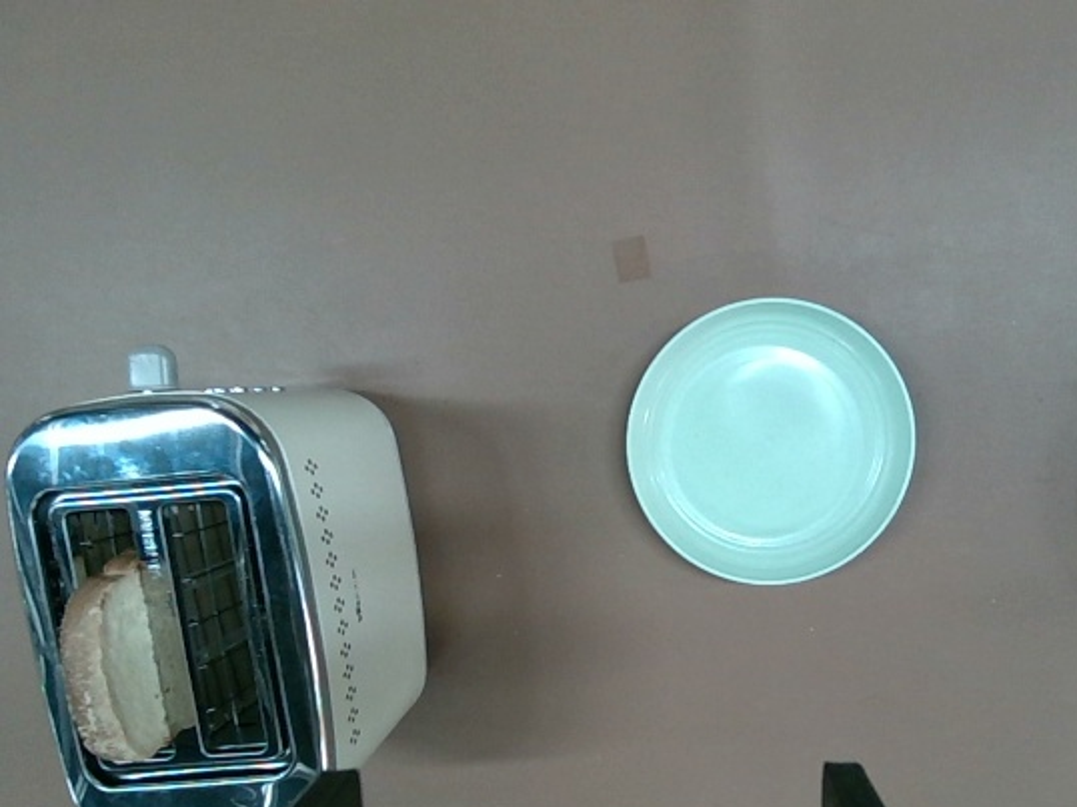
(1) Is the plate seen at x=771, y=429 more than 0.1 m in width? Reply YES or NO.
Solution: YES
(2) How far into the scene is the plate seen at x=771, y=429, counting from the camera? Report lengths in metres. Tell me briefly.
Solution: The estimated depth of the plate seen at x=771, y=429 from the camera is 0.551 m.
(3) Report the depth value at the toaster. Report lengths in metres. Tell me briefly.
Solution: Relative to the camera, the toaster sits at a depth of 0.391 m.
